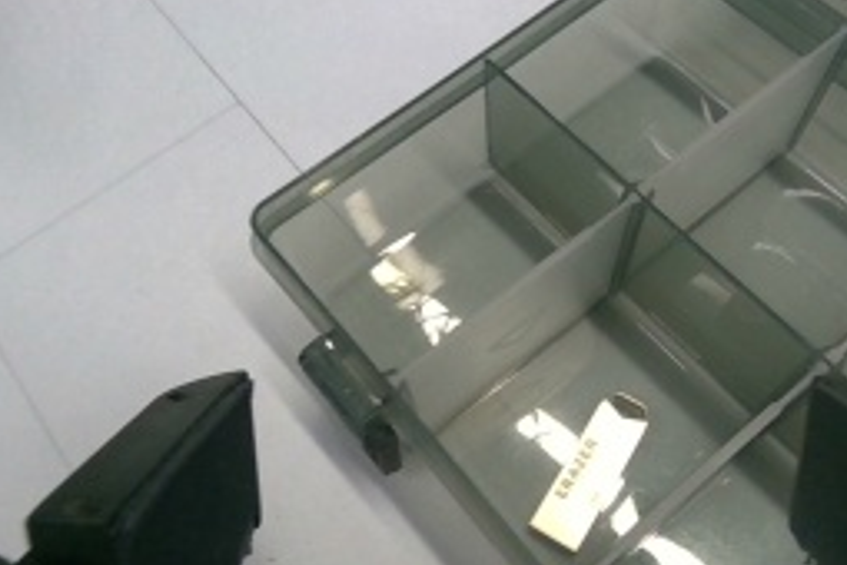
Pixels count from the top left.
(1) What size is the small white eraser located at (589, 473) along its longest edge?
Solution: 38 millimetres.
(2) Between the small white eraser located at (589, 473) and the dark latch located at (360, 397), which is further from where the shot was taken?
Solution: The small white eraser.
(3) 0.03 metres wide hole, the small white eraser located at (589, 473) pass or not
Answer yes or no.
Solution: Yes.
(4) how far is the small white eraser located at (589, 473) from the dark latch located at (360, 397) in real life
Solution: 57 millimetres.
